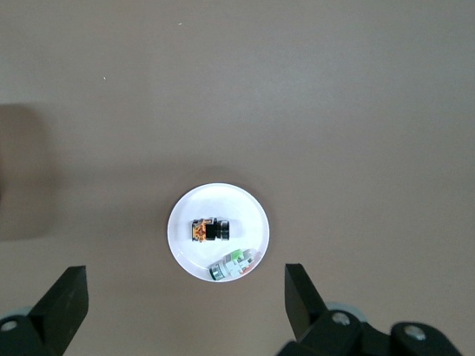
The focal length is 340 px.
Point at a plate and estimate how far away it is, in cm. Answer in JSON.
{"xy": [224, 201], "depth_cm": 61.7}
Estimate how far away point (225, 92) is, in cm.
60.3
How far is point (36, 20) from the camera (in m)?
0.602
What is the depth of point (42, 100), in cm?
61.5
